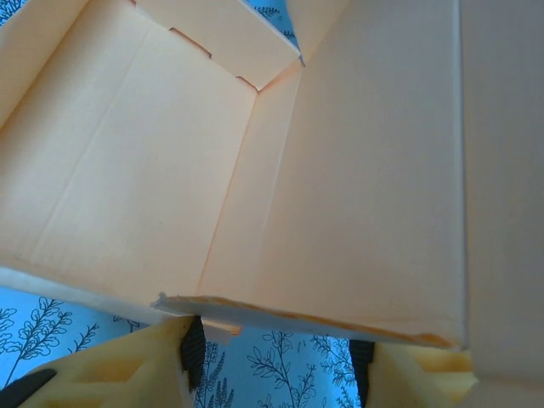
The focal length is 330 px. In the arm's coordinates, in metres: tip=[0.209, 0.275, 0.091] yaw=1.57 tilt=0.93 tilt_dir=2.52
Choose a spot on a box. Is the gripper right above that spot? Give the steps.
Box: pixel (263, 186)
Spot straight below the gripper: (172, 318)
Error right in the picture ≈ 0.030 m
Error up in the picture ≈ 0.061 m
Picture right, in the arm's axes = (cos(yaw), sin(yaw)) = (cos(1.57), sin(1.57)) = (0.001, 1.000)
Picture up, in the arm's axes = (-sin(yaw), cos(yaw)) = (-1.000, 0.001)
Move = error right * picture right + error up * picture up = 0.030 * (0.001, 1.000) + 0.061 * (-1.000, 0.001) = (-0.061, 0.030) m
Goal = tip + move = (0.209, 0.275) + (-0.061, 0.030) = (0.148, 0.305) m
Length of the move = sqrt((-0.061)^2 + 0.030^2) = 0.068 m
Lined up (within 0.02 m)? 0.068 >= 0.02, so no
